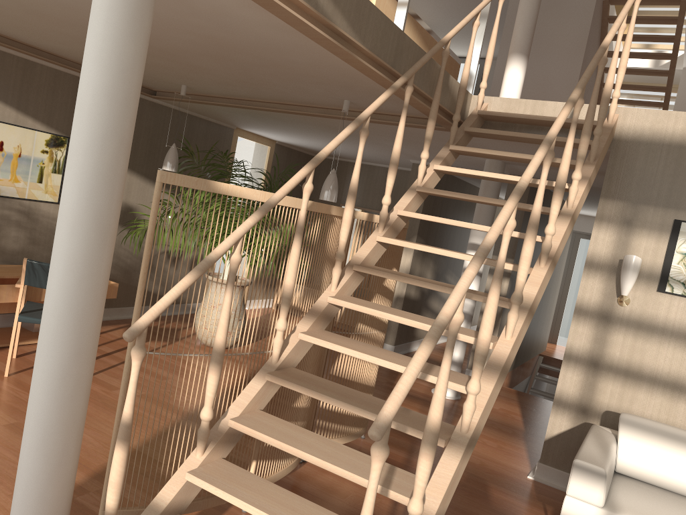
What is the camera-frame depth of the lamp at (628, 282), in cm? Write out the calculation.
Edge pixels: (633, 255), (620, 306)
True size parallel to the image plane ~ 35.3 cm
Apparent size = sqrt((633 - 620)**2 + (306 - 255)**2) = 53 px
Focal length ~ 590 px
Depth = focal length * true size / apparent size = 590 * 35.3 / 53 = 393.0 cm
